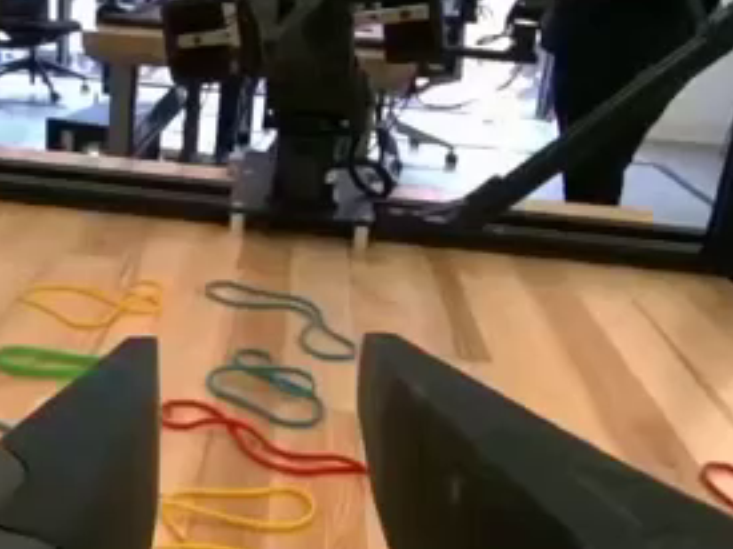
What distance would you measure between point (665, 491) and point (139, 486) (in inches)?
1.79

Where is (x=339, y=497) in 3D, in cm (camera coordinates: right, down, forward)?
(-1.4, 10.4, 41.7)

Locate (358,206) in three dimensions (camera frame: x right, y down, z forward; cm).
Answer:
(-1.0, -6.0, 77.6)

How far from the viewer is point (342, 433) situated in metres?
0.471

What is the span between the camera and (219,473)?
0.418 meters

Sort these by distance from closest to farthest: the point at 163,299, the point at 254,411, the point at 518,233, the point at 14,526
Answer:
the point at 14,526, the point at 254,411, the point at 163,299, the point at 518,233

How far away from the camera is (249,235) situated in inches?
29.26

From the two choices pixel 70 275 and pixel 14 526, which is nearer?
pixel 14 526

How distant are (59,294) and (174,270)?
99 mm

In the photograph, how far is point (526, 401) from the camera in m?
0.536

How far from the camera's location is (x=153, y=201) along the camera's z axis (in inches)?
29.76

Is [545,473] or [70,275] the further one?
[70,275]

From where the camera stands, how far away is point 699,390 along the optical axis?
1.915 feet

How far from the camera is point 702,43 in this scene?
736mm

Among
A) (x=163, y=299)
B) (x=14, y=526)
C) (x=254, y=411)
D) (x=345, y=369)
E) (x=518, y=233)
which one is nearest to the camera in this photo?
(x=14, y=526)

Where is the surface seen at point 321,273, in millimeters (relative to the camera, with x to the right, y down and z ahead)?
(-38, -1, 684)

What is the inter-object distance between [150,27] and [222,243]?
55.87 inches

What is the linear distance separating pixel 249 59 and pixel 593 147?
0.318m

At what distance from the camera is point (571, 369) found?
1.933ft

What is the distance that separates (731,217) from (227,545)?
574 mm

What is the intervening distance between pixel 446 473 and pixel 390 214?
690 mm

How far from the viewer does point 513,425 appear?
85 mm

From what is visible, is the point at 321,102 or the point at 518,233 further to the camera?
the point at 518,233
